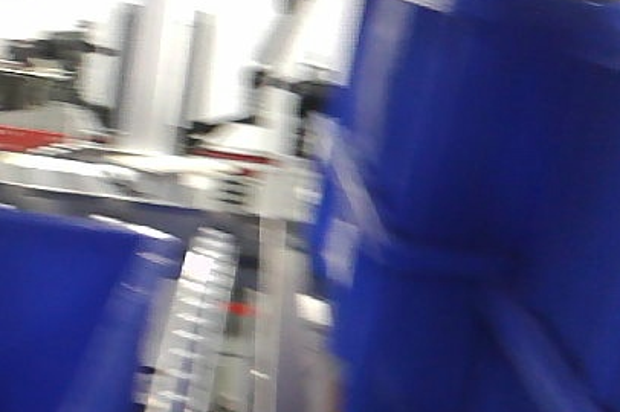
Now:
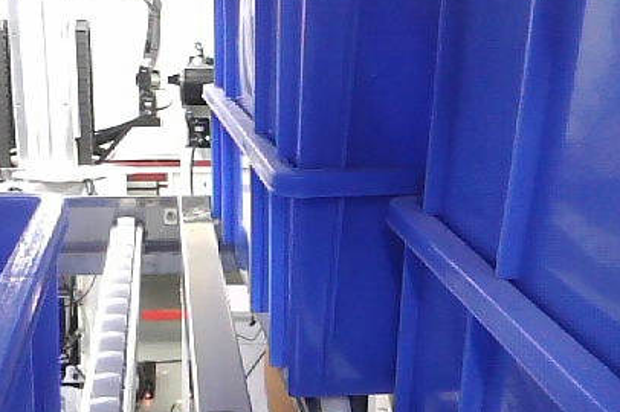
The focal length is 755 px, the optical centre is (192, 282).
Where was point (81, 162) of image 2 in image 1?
[178, 150]
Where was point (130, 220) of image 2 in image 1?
[224, 235]
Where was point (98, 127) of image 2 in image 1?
[202, 119]
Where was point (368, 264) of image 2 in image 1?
[456, 340]
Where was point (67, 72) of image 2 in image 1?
[181, 62]
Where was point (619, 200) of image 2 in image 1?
out of view
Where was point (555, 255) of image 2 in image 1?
out of view
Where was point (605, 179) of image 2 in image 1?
out of view
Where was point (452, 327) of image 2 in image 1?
out of view
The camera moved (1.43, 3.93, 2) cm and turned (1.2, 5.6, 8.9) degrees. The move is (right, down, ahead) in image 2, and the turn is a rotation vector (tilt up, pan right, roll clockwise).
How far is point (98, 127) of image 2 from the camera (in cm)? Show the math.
Match in image 1: (202, 119)
Lens distortion: small
With the camera's turn undone = (202, 119) rotated by (-1.2, -5.6, -8.9) degrees = (104, 141)
Disparity in y = 141 - 127 = 14 px
Pixels from centre = 141 - 282 = -141 px
Depth = (focal length · move down - pixels from centre · move ahead) / disparity = (755 · 3.93 - (-141) · 2) / 14 = (2967.15 - (-282)) / 14 = 3249.15 / 14 = 232.1 cm
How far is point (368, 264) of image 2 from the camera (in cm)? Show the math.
Match in image 1: (456, 340)
Lens distortion: small
With the camera's turn undone = (456, 340) rotated by (-1.2, -5.6, -8.9) degrees = (383, 319)
Disparity in y = 319 - 264 = 55 px
Pixels from centre = 319 - 282 = 37 px
Depth = (focal length · move down - pixels from centre · move ahead) / disparity = (755 · 3.93 - 37 · 2) / 55 = (2967.15 - 74) / 55 = 2893.15 / 55 = 52.6 cm
